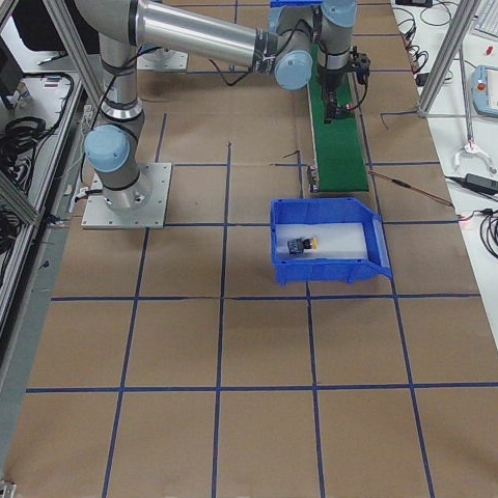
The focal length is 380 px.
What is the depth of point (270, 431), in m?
0.897
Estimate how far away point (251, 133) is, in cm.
136.8
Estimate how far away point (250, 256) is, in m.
1.127
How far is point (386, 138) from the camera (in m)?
1.350
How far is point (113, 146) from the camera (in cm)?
102.5
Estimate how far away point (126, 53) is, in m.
0.918
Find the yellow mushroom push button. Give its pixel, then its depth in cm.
(296, 246), 107.9 cm
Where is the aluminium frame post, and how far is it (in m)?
(463, 20), 1.099 m
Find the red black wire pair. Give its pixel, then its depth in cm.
(398, 183), 124.9 cm
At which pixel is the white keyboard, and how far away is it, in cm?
(496, 21), 177.1 cm
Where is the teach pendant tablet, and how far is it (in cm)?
(496, 92), 152.2 cm
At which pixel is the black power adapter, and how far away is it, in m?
(473, 182), 1.327 m
